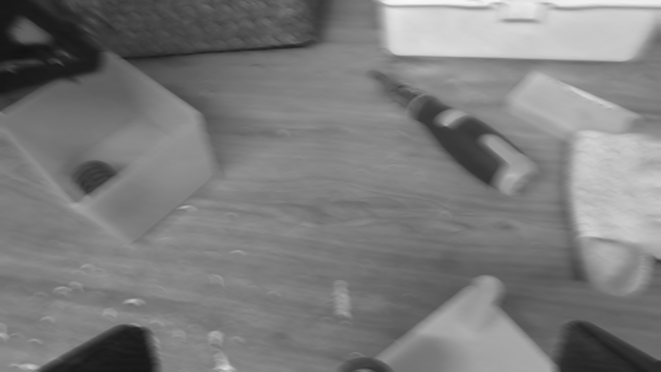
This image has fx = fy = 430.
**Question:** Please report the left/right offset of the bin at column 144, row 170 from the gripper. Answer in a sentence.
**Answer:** Measured left/right from the fingertips, the bin at column 144, row 170 sits 6.0 in left.

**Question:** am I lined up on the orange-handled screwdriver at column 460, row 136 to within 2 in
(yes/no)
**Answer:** no

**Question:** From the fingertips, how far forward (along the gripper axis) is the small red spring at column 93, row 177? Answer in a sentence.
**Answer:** The approach depth from the fingertips to the small red spring at column 93, row 177 is about 9.7 in.

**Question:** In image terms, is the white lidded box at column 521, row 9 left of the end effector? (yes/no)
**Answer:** no

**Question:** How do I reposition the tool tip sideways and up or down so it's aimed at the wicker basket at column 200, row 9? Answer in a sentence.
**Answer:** To line the gripper up with the wicker basket at column 200, row 9, it should move 6.3 in left and 1.8 in up.

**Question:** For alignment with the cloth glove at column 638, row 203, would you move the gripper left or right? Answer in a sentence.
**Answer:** Relative to the end effector, the cloth glove at column 638, row 203 falls on the right.

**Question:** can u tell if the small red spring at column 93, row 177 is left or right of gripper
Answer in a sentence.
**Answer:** Horizontally, the small red spring at column 93, row 177 is offset from the gripper to the left.

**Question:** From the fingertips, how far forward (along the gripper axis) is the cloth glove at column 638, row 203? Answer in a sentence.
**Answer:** Only counting the approach direction, the cloth glove at column 638, row 203 is forward of the fingertip plane by 8.0 in.

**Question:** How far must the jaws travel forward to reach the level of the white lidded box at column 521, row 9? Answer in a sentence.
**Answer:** The along-axis distance from the fingertips to the white lidded box at column 521, row 9 works out to 13.4 in.

